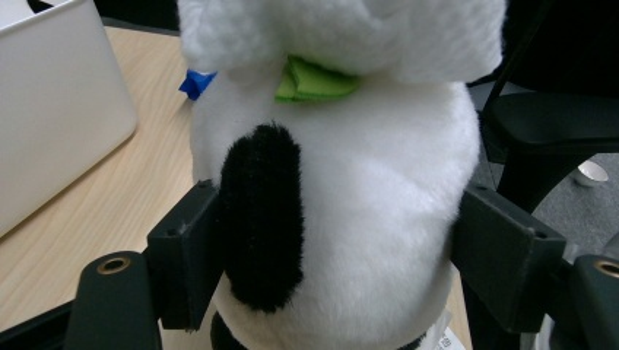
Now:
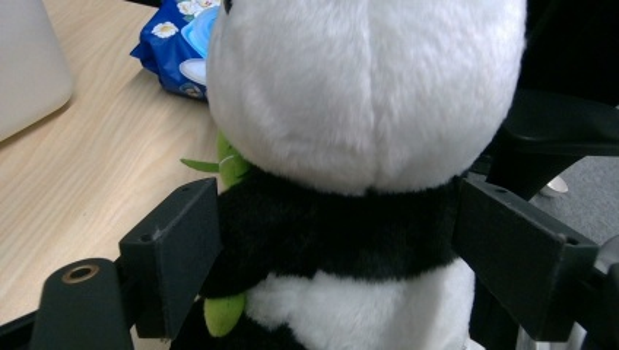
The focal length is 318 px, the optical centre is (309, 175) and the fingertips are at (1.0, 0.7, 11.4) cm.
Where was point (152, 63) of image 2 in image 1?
[195, 94]
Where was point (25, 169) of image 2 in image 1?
[109, 189]
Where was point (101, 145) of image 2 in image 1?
[161, 166]
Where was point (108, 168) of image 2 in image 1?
[168, 186]
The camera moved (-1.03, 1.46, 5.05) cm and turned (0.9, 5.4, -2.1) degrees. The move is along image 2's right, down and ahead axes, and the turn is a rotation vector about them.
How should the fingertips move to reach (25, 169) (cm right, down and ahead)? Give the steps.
Match in image 1: (109, 189)
Lens distortion: small
Without the rotation = (109, 189) rotated by (-0.9, -5.4, 2.1) degrees = (64, 187)
Parallax in x = 64 - 25 = 39 px
Pixels from centre = 64 - 309 = -245 px
Depth = (focal length * move right - pixels from centre * move ahead) / parallax = (318 * (-1.03) - (-245) * 5.05) / 39 = (-327.54 - (-1237.25)) / 39 = 909.71 / 39 = 23.3 cm
Right of the camera ≈ -21.0 cm
Down from the camera ≈ -0.4 cm
Offset = (right, down, depth) - fingertips = (-21.0, -0.4, 23.3) - (1.0, 0.7, 11.4) = (-22.0, -1.1, 11.9) cm
Would closing now pinch that exact spot? no
